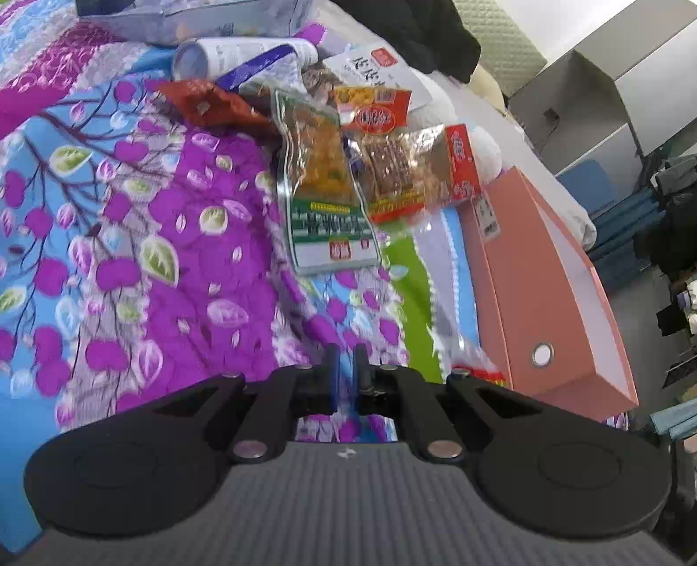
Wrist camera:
> With the quilt at pixel (129, 244) as zero, what's the depth of the white tube at pixel (242, 54) (mm)? A rough figure will do. Digits only.
89
> What depth would a depth sensor at the camera report for the point at (581, 152) (mm)? A rough figure will do. Digits only.
1596
> What is the distance between the green-labelled packet at pixel (322, 195) and the white tube at pixel (242, 54), measured point to point (mm)? A rough figure will do. Digits only.
169
> I need to know: is the point at (591, 381) nearer the camera than the quilted cream headboard at pixel (499, 46) is? Yes or no?
yes
